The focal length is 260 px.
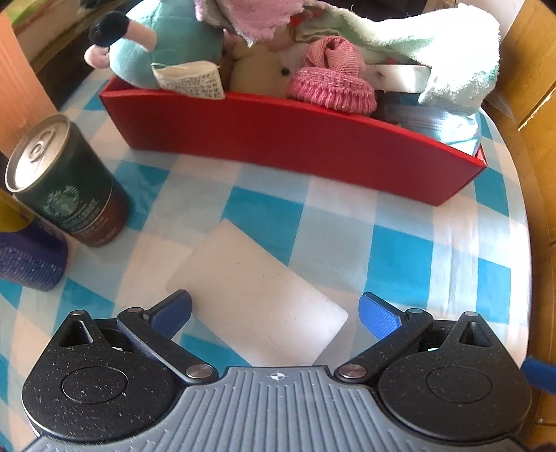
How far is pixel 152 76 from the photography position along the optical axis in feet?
0.386

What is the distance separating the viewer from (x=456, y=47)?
0.092m

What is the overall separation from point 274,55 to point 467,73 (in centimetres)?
12.9

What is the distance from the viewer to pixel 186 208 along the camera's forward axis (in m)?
0.181

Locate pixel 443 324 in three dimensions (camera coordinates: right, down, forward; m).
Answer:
(0.066, 0.036, 0.083)

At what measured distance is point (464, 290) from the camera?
0.169m

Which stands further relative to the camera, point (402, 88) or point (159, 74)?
point (402, 88)

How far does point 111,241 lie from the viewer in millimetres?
167

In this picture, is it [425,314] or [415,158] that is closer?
[425,314]

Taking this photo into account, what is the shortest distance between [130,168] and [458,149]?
25.5 centimetres

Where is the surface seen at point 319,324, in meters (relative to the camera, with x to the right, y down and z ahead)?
(0.026, 0.056, 0.156)

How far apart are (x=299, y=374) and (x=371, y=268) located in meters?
0.128

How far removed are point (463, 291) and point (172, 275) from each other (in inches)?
8.81

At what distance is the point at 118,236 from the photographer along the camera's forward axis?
0.169 meters

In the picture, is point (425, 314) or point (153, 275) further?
point (153, 275)

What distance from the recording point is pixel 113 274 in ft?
0.521

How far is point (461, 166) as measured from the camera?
138 mm

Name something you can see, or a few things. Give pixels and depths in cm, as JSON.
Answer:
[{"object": "pale green towel", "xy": [434, 52], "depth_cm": 10.7}, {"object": "dark green coffee can", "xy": [66, 180], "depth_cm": 9.8}, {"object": "flat white sponge block", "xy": [253, 298], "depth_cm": 16.0}, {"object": "teal plush toy", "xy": [166, 52], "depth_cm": 10.6}, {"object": "blue-checked tablecloth", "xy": [400, 243], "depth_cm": 18.1}, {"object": "pink knitted hat", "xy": [330, 83], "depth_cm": 12.4}]
